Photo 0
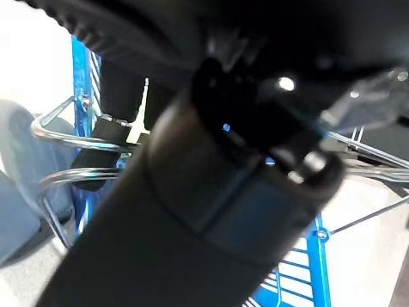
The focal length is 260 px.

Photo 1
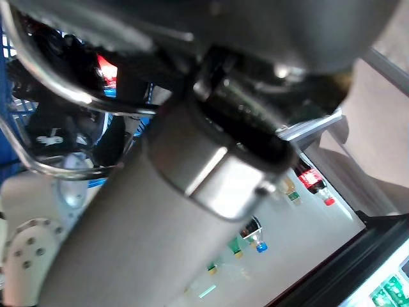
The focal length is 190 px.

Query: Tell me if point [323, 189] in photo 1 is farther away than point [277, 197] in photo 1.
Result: No.
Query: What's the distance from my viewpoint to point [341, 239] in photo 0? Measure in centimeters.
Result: 52.3
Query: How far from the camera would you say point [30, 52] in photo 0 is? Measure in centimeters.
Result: 41.0
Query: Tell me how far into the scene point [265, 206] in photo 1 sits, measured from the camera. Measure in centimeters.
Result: 76.8
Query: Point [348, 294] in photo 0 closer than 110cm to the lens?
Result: Yes.
